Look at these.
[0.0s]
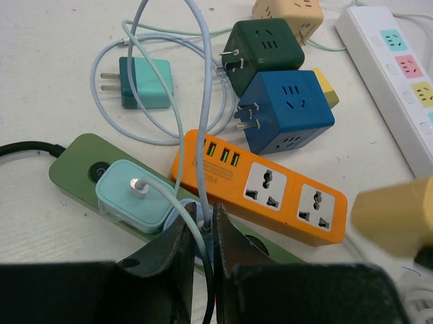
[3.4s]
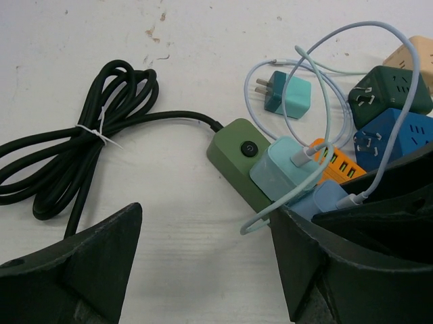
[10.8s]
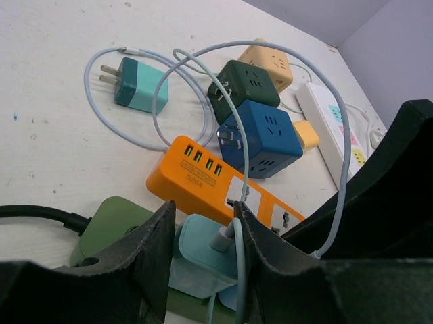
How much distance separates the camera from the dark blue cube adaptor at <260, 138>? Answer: About 9.4 in
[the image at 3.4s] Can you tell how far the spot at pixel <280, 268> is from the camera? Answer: About 5.1 in
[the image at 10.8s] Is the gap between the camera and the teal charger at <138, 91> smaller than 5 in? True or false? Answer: False
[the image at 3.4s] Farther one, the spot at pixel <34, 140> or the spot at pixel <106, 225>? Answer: The spot at pixel <34, 140>
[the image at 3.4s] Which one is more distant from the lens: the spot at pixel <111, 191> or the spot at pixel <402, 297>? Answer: The spot at pixel <111, 191>
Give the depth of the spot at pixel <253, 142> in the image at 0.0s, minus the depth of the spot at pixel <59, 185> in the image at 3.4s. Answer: 2.4 in
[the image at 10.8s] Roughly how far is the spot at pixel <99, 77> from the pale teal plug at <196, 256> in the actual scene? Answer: About 7.3 in
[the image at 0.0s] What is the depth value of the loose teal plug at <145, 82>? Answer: About 8.9 in
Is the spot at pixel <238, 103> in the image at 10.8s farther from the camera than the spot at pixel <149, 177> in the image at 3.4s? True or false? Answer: True
